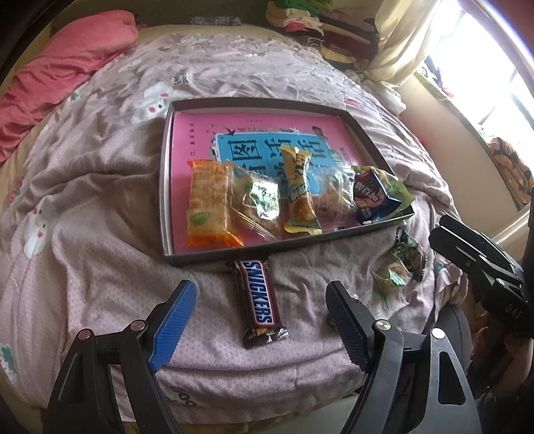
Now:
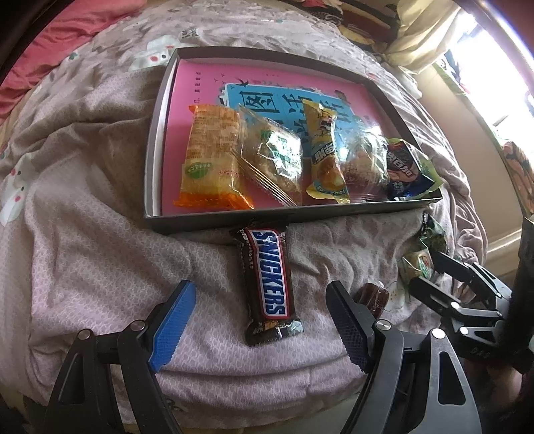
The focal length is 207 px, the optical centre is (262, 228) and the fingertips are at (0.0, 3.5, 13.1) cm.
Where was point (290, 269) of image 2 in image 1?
[274, 288]
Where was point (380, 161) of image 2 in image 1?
[347, 193]
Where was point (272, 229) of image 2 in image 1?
[257, 259]
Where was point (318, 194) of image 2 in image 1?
[294, 228]
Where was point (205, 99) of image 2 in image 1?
[199, 151]
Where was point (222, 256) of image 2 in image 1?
[221, 281]
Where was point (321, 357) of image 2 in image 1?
[304, 355]
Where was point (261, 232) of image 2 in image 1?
[249, 262]
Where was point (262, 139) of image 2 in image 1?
[246, 190]
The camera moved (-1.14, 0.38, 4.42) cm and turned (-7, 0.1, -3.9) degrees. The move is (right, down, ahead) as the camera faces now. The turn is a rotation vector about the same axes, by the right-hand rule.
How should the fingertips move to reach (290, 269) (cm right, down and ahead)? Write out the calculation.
In image 1: (274, 288)
Lens distortion: small
With the camera's turn undone = (274, 288) rotated by (7, -0.1, 3.9) degrees = (270, 262)
Parallax in x = 270 − 290 = -20 px
Pixels from centre = 270 − 262 = 8 px
Depth = (focal length × move right − pixels from centre × move ahead) ÷ parallax = (207 × (-1.14) − 8 × 4.42) ÷ (-20) = (-235.98 − 35.36) ÷ (-20) = -271.34 ÷ (-20) = 13.6 cm
Right of the camera = (x − centre x) × depth ÷ focal length = (290 − 262) × 13.6 ÷ 207 = 1.8 cm
Down from the camera = (y − centre y) × depth ÷ focal length = (269 − 228) × 13.6 ÷ 207 = 2.7 cm
Offset = (right, down, depth) − fingertips = (1.8, 2.7, 13.6) − (0.0, 3.5, 13.1) = (1.8, -0.8, 0.5) cm
Is that point where the fingertips would close? maybe
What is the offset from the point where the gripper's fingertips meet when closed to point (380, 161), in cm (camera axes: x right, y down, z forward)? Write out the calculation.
In image 1: (347, 193)
Lens distortion: too large to triangulate
Depth by eye ≈ 15.1 cm
Right of the camera ≈ 10.3 cm
Down from the camera ≈ -5.9 cm
Offset = (right, down, depth) − fingertips = (10.3, -5.9, 15.1) − (0.0, 3.5, 13.1) = (10.3, -9.4, 2.0) cm
Is that point where the fingertips would close? no
